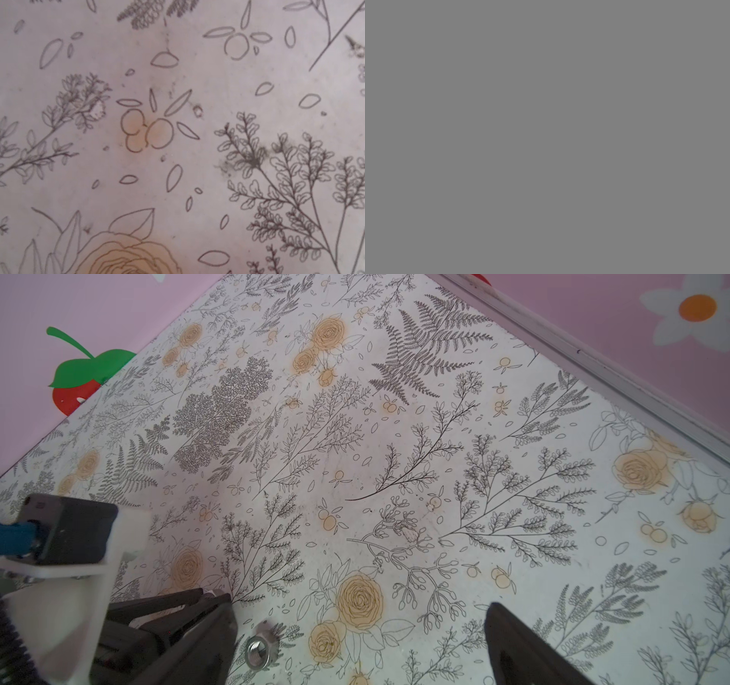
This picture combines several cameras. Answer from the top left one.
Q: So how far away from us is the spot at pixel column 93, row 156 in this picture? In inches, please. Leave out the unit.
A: 4.2
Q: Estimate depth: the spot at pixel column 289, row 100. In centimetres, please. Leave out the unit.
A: 9.2
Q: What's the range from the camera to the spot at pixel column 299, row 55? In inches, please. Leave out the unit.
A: 3.7
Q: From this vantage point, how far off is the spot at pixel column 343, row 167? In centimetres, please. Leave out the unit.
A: 8.3
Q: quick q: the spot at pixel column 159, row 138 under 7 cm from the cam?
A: Nope
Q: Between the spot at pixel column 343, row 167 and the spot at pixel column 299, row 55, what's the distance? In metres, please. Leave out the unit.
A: 0.035
